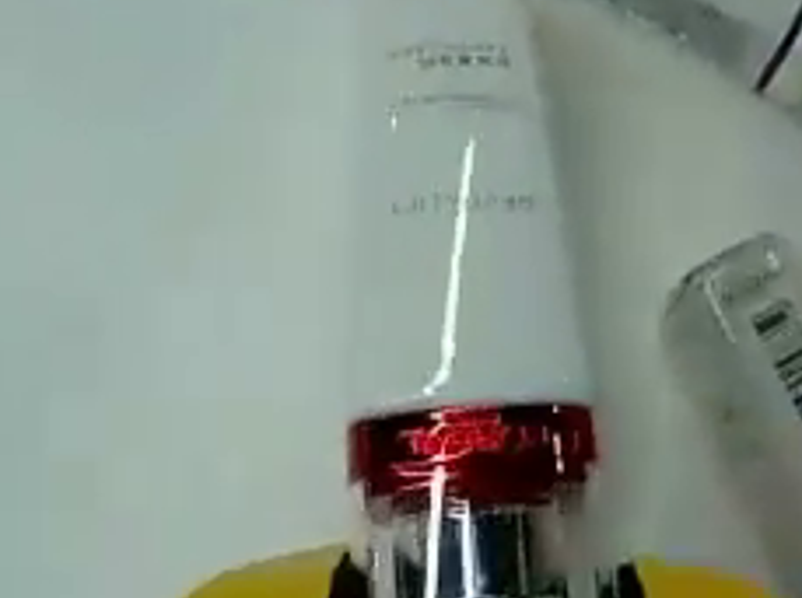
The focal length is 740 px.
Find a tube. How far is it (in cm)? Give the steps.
Pixel: (467, 368)
Edges: (353, 336), (576, 318)
Apparent size = sqrt((576 - 353)^2 + (336 - 318)^2) = 224 px
Physical size ≈ 3.6 cm
Distance = focal length * physical size / apparent size = 740 * 3.6 / 224 = 11.9 cm
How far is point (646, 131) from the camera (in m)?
0.18
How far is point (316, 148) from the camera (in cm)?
17.7
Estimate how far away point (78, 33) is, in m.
0.19
